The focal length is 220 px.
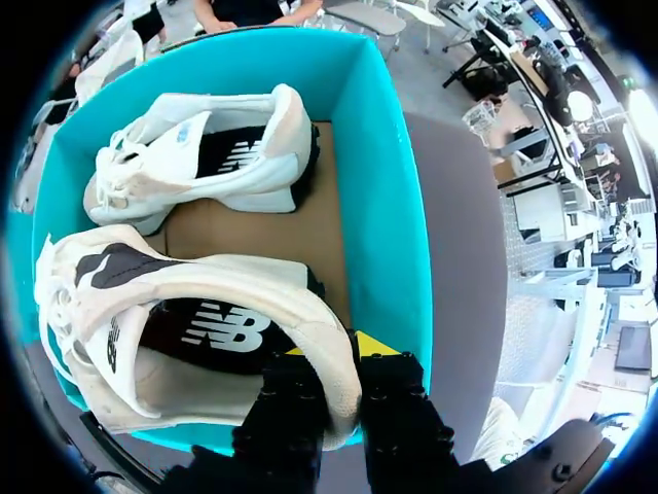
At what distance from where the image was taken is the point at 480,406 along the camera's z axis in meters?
0.315

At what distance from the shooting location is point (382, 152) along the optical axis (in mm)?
131

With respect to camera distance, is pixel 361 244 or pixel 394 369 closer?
pixel 394 369

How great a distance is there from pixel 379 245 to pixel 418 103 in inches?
63.70

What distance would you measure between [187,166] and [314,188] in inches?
5.57

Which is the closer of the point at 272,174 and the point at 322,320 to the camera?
the point at 322,320

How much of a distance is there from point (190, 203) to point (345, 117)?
19.1cm

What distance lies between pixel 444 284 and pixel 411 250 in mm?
201

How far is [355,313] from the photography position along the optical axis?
225 mm

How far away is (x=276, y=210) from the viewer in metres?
0.211

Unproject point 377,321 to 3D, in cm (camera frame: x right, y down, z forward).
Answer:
(2.8, 5.7, 17.3)

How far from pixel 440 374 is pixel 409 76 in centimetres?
190.1

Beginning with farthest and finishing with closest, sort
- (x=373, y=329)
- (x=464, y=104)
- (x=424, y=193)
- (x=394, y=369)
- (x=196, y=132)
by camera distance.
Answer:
(x=464, y=104)
(x=424, y=193)
(x=373, y=329)
(x=196, y=132)
(x=394, y=369)

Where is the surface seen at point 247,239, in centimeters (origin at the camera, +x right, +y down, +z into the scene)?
(-10.2, -1.5, 21.2)

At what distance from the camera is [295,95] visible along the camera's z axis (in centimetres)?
10.7

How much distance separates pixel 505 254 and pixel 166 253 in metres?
0.528

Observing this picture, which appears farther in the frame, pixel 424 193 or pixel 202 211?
pixel 424 193

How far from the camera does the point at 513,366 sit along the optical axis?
144.9 cm

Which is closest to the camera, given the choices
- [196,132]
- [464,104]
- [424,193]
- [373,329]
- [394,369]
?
[394,369]

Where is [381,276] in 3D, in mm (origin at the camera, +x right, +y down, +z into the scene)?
(28, 17, 159)

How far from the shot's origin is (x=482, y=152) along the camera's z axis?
1.070 feet

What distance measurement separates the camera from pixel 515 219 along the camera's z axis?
1.474 m

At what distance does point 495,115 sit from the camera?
44.27 inches
